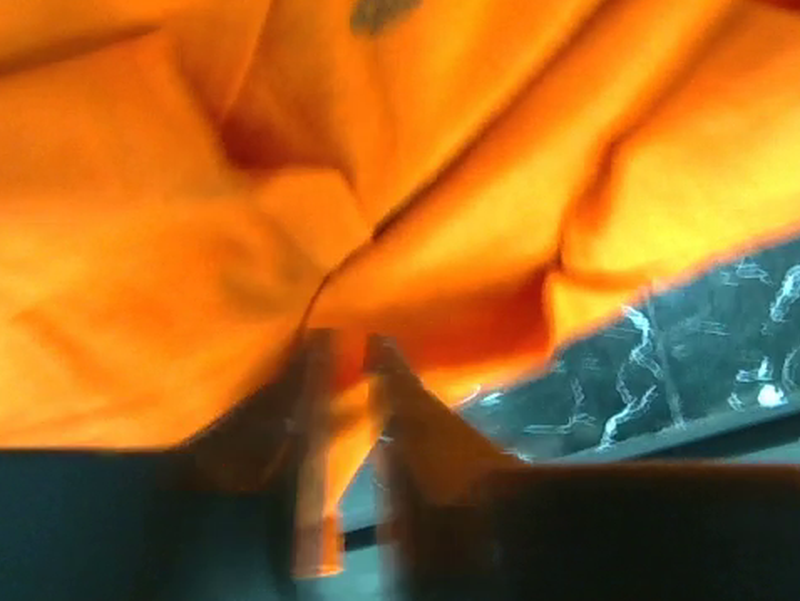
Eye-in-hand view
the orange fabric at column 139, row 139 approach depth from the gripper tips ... 1.2 cm
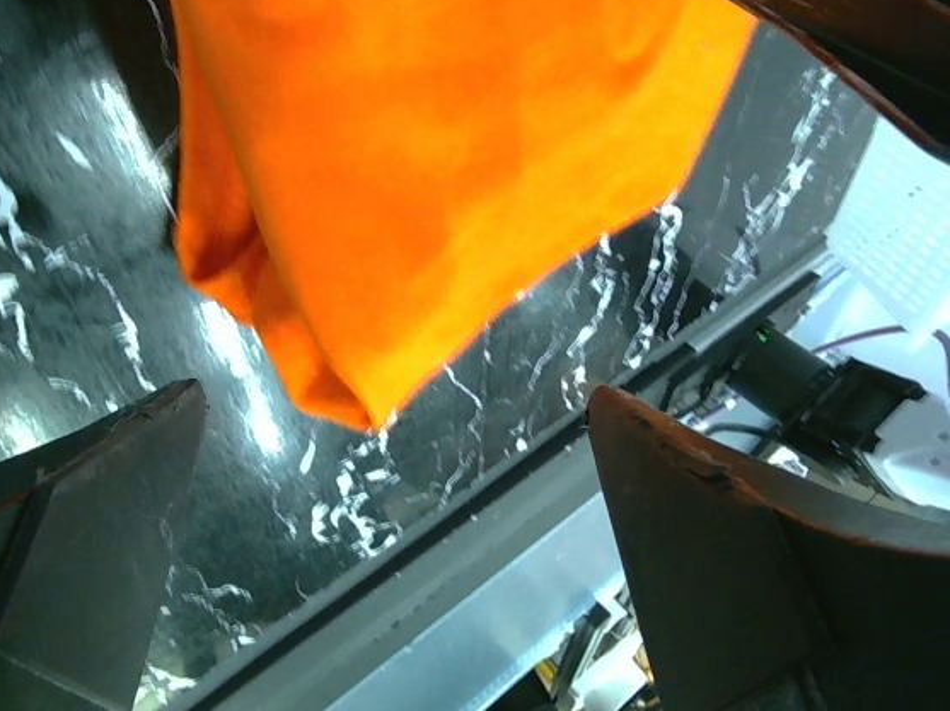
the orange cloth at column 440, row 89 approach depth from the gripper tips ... 4.9 cm
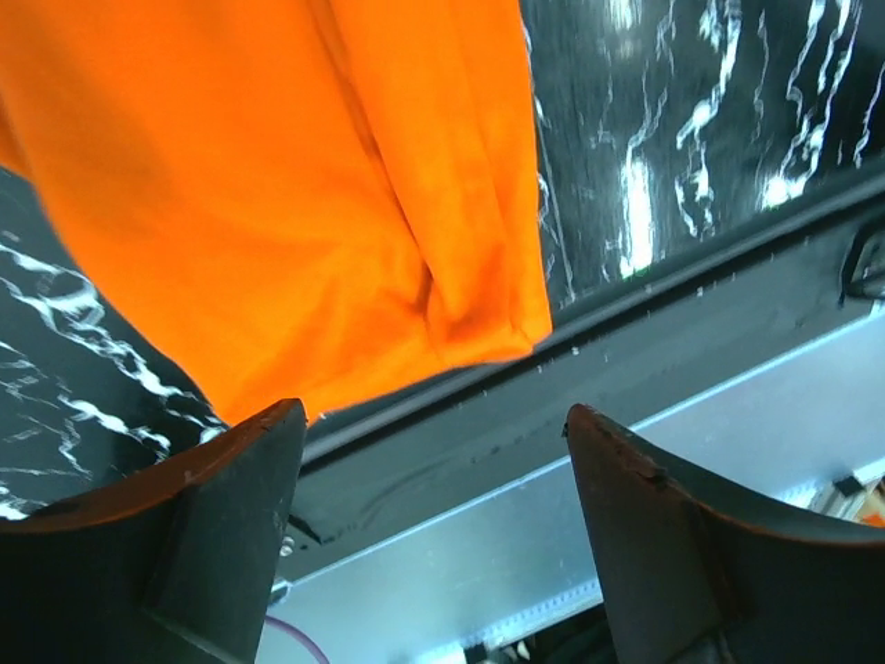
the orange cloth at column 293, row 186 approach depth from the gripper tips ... 9.3 cm
